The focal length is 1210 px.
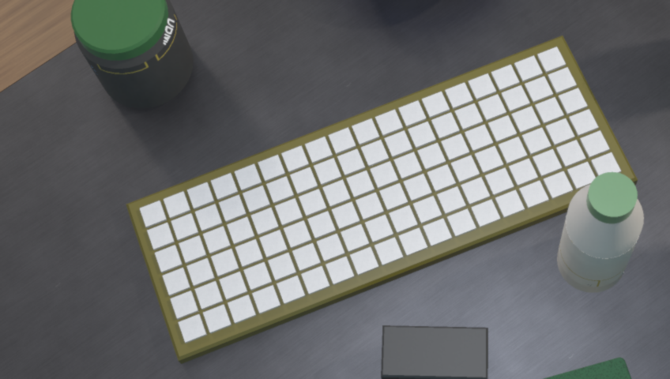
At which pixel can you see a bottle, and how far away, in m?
[600, 233], 0.774 m

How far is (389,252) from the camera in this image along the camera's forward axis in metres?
0.879

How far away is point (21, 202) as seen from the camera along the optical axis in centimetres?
94.0

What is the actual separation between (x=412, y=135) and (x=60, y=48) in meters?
1.046

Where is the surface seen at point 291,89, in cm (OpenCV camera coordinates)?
(-3.4, -7.8, 95.3)

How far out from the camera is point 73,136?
0.956 metres

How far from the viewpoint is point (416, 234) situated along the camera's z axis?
88.2 cm

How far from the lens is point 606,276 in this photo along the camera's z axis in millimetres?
837

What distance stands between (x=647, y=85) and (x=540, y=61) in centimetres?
8.3

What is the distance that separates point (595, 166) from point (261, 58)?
10.81 inches

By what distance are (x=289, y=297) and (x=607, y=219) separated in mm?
241

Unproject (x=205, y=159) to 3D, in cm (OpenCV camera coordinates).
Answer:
(-10.0, -2.3, 93.8)

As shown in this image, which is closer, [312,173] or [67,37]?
[312,173]

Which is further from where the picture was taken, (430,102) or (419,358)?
(430,102)

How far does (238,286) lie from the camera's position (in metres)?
0.881

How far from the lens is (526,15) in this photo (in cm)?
95.7

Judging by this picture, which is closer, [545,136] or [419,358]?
[419,358]

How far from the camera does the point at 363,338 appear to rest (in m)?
0.875
